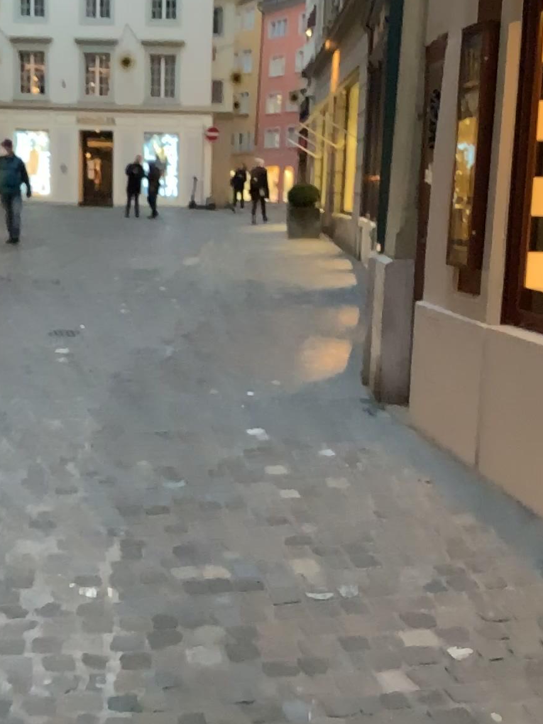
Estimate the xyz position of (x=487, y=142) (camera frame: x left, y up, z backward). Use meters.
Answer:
(-0.88, 0.89, -4.12)

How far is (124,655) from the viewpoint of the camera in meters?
2.58

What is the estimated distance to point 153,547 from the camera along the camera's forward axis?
129 inches

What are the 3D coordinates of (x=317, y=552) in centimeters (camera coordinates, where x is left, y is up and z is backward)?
(-15, -61, -327)

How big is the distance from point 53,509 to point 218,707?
140 cm

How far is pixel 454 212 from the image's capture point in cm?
465

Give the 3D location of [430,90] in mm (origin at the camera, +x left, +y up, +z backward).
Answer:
(-750, 1283, -4756)

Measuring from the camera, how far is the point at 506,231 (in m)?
4.04

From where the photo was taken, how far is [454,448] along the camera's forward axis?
4.34 metres

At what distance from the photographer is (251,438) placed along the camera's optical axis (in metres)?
4.43

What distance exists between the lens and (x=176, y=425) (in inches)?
181

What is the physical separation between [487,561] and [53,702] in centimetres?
148

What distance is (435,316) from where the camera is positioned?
464 cm

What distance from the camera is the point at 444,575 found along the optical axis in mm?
3105
